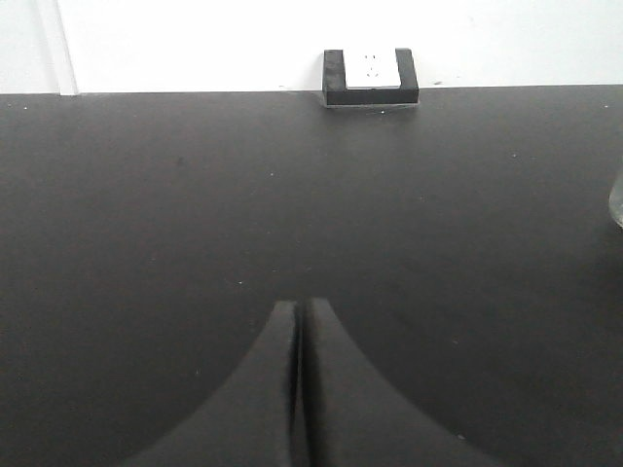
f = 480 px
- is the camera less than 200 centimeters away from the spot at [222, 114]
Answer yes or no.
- yes
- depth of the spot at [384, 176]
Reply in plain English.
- Estimated at 53.4 centimeters.
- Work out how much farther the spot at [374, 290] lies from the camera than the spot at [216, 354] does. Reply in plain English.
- The spot at [374, 290] is 5.4 centimeters farther back.
